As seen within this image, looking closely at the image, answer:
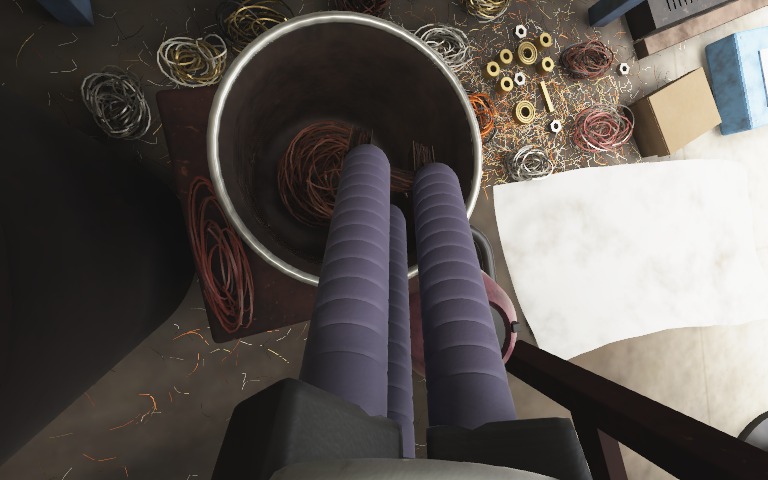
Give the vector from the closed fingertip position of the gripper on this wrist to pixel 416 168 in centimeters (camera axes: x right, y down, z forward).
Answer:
(0.8, -0.5, -0.3)

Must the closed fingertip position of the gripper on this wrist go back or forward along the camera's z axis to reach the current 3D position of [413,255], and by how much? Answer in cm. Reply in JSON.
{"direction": "forward", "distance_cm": 6.4}

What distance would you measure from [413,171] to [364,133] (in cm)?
2.8

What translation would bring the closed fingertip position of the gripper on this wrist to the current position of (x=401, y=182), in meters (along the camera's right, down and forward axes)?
(0.002, 0.002, -0.009)

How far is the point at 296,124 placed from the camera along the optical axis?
30.0 cm

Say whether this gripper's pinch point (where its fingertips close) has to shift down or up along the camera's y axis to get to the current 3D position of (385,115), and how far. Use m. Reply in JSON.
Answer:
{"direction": "up", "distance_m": 0.075}

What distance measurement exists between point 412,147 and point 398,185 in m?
0.027

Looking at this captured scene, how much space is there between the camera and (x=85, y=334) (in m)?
0.183

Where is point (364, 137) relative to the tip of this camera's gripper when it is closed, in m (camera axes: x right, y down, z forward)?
(-0.012, -0.018, 0.003)

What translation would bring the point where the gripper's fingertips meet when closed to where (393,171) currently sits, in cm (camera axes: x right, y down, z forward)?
(-0.1, -0.2, -0.9)

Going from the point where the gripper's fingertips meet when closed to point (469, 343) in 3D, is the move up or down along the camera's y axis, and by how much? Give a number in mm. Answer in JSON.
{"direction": "down", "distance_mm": 44}

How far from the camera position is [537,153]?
0.538 m

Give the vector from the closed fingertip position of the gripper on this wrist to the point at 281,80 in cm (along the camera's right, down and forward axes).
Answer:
(-6.6, -7.3, 7.4)

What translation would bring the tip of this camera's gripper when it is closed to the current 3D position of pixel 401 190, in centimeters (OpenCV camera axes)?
(0.2, 0.4, -0.7)

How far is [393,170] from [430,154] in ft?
0.089

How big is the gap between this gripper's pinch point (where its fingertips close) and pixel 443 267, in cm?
5.9

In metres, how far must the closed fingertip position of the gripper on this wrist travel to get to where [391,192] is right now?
0.187

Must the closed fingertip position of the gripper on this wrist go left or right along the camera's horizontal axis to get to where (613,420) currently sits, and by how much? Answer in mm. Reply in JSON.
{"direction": "right", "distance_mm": 231}

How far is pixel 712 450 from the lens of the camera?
0.285 m

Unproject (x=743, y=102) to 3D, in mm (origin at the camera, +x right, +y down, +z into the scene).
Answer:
(633, -242, 623)
